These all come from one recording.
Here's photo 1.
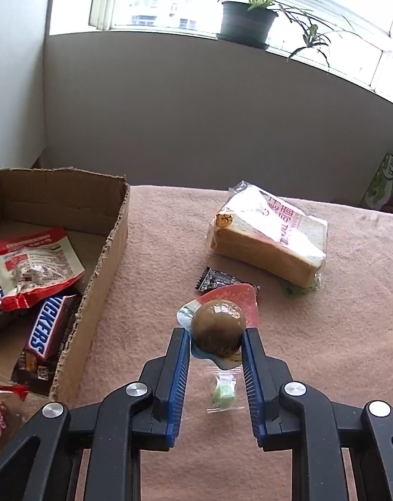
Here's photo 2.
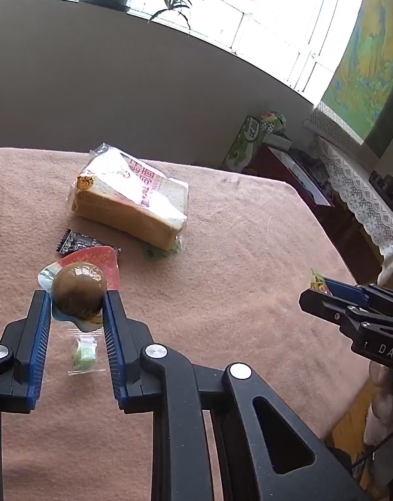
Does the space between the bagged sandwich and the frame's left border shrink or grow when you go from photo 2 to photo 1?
grow
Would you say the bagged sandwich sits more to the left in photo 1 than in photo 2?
no
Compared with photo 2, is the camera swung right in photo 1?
no
